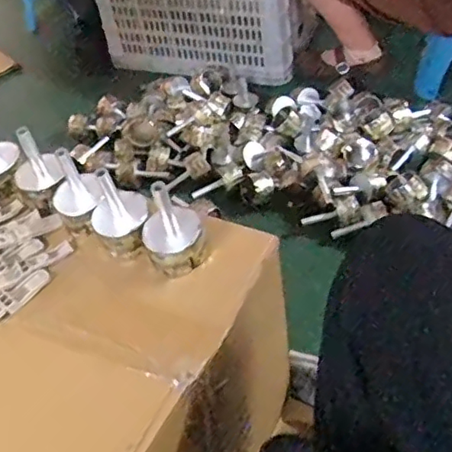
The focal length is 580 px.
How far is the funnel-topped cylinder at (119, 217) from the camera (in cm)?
61.0
